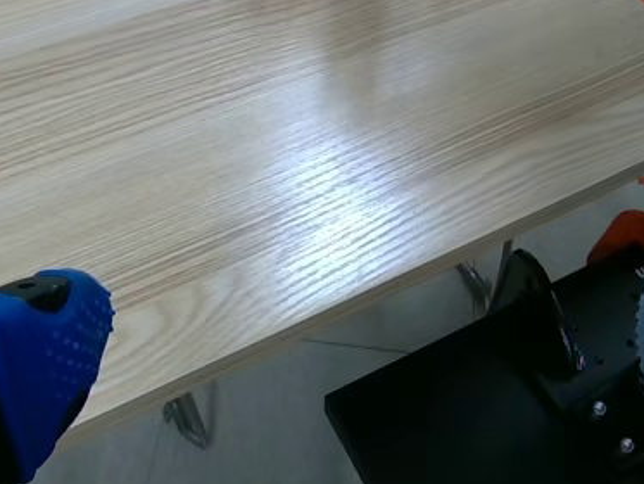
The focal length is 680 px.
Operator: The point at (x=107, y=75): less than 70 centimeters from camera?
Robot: yes
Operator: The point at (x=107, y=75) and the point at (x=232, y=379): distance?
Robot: 72.2 centimeters
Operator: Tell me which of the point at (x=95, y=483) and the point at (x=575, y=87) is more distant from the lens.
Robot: the point at (x=95, y=483)
